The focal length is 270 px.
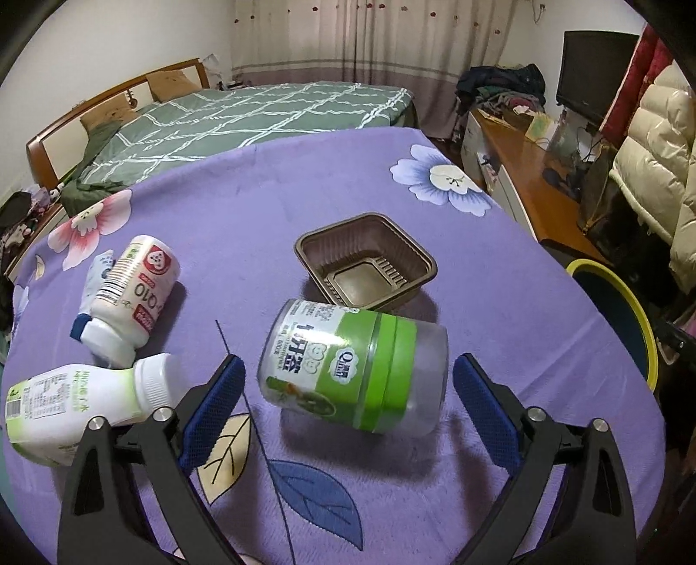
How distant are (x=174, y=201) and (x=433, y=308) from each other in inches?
10.81

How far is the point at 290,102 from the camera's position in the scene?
122.2 cm

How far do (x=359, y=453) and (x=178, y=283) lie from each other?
6.63 inches

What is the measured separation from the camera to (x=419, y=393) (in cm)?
8.8

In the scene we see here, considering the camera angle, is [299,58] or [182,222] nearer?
[182,222]

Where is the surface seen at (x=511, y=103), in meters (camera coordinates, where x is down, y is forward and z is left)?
(-1.282, 1.270, -1.161)

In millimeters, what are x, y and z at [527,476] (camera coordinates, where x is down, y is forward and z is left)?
(46, 41, -44)

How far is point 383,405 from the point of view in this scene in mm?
87

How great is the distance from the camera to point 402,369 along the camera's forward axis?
9.0cm

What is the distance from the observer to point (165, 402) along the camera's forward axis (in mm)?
89

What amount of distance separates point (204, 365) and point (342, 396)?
0.09 metres

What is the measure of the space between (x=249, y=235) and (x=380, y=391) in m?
0.17

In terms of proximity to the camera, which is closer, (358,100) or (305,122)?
(305,122)

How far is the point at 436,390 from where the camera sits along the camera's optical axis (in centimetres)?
8.9

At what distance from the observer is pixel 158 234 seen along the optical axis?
211mm

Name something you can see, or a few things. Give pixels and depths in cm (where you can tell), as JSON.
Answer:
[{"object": "red label", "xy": [135, 291], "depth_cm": 12.2}, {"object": "empty brown plastic tray", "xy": [370, 278], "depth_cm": 17.9}, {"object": "purple flowered tablecloth", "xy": [500, 313], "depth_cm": 16.3}, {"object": "green label", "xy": [355, 370], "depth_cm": 9.1}, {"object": "green-and-white bottle", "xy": [78, 404]}, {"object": "bin", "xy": [635, 313]}]

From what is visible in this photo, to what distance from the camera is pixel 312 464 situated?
0.348 ft

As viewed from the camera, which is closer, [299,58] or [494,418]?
[494,418]
